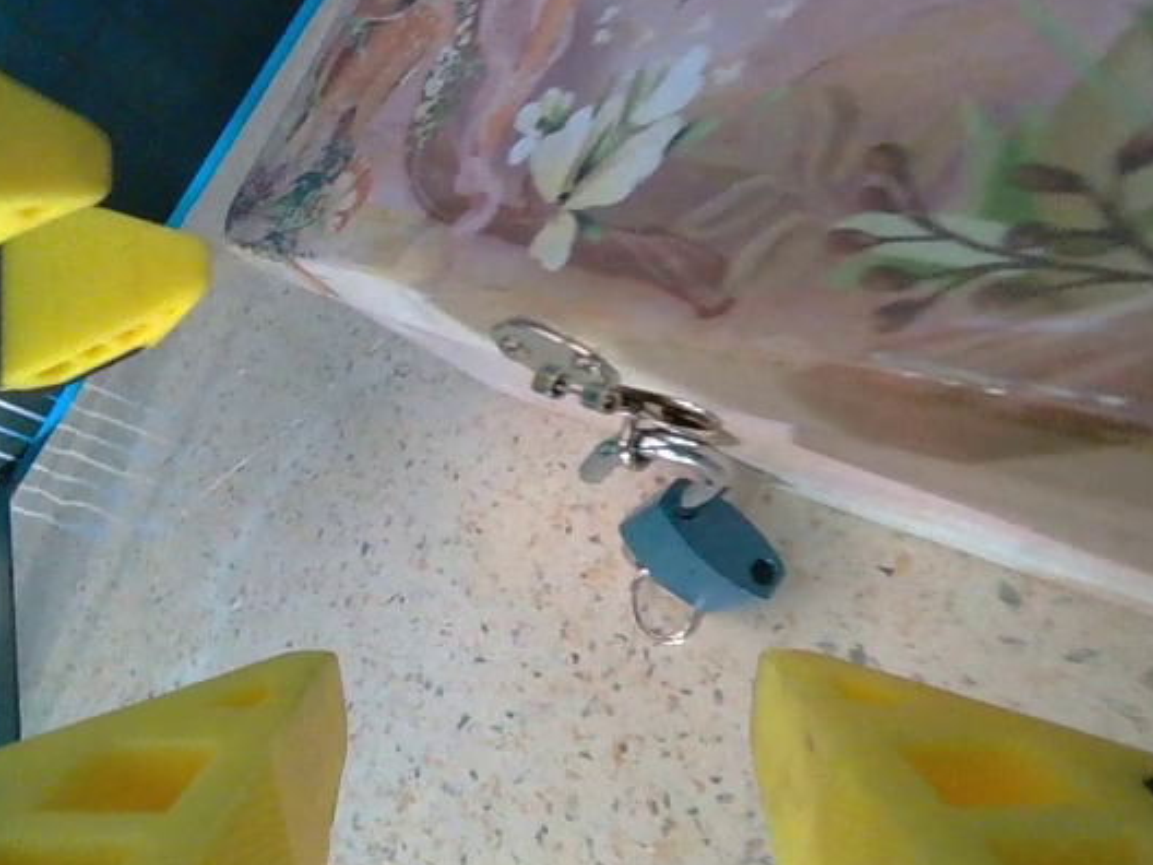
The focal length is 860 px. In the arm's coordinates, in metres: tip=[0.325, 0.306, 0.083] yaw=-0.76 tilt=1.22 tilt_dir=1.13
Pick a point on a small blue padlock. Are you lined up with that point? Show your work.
Small blue padlock: at (702, 553)
Where the gripper would land if it went straight down: (546, 693)
Offset right in the image: about -0.007 m (measured in the arm's xy plane; from this camera angle, the point appears right of the landing spot)
Offset up in the image: about 0.036 m
Image right, in the arm's axes = (cos(yaw), sin(yaw)) = (cos(-0.76), sin(-0.76)) = (0.725, -0.689)
Image up, in the arm's axes = (-sin(yaw), cos(yaw)) = (0.689, 0.725)
Move = offset right * image right + offset up * image up = -0.007 * (0.725, -0.689) + 0.036 * (0.689, 0.725) = (0.020, 0.031) m
Goal = tip + move = (0.325, 0.306) + (0.020, 0.031) = (0.345, 0.337) m
Distance to move = sqrt(0.020^2 + 0.031^2) = 0.037 m
Lined up (within 0.02 m)? 0.037 >= 0.02, so no
